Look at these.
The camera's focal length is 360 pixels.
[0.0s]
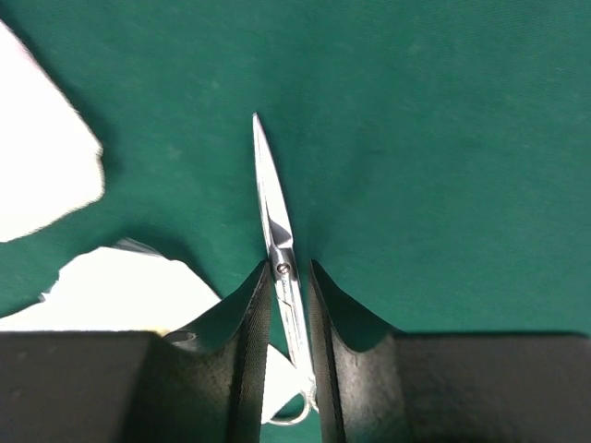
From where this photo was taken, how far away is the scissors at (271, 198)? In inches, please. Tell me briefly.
5.2 inches.
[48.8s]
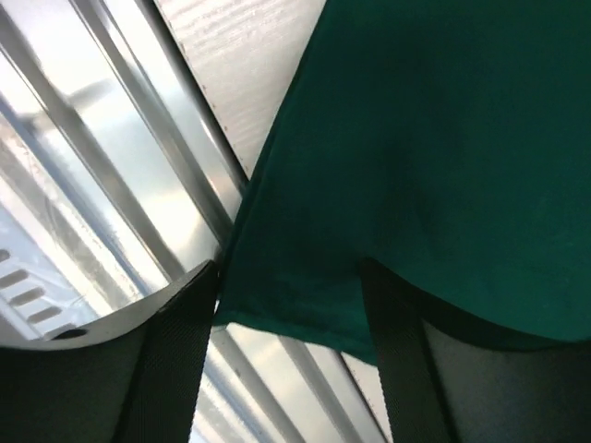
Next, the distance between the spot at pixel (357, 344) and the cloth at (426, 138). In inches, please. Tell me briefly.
Just about 3.8 inches.
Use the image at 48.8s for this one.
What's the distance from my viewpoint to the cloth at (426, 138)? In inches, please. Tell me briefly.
The cloth at (426, 138) sits about 4.9 inches away.
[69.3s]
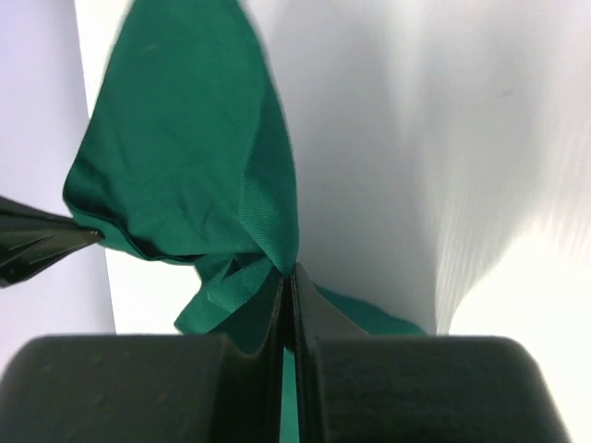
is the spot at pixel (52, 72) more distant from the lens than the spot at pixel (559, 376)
yes
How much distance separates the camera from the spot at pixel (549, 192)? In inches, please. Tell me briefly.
Looks like 7.6 inches.
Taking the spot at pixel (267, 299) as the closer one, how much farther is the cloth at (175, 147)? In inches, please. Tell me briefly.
6.9 inches, approximately.
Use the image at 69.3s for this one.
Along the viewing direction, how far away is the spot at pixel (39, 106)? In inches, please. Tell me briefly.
Looks like 23.5 inches.
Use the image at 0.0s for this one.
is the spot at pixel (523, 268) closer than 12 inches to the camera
yes
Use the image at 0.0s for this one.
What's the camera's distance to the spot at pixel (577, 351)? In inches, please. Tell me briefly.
That's 1.3 inches.
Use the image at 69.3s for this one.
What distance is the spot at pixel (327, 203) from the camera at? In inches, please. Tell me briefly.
I'd estimate 11.7 inches.
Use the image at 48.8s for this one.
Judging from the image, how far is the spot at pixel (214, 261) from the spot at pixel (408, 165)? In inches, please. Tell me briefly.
They're about 3.3 inches apart.
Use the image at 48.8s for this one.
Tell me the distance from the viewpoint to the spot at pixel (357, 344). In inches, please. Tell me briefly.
The spot at pixel (357, 344) sits about 6.5 inches away.
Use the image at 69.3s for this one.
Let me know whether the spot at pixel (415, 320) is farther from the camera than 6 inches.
yes
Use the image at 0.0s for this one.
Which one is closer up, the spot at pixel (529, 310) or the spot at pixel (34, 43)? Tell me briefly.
It looks like the spot at pixel (34, 43) is nearer.
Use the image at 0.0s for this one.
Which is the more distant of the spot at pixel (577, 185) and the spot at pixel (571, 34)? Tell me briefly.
The more distant is the spot at pixel (577, 185).
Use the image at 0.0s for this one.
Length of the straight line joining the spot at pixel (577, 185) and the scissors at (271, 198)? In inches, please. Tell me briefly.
4.8 inches or so.
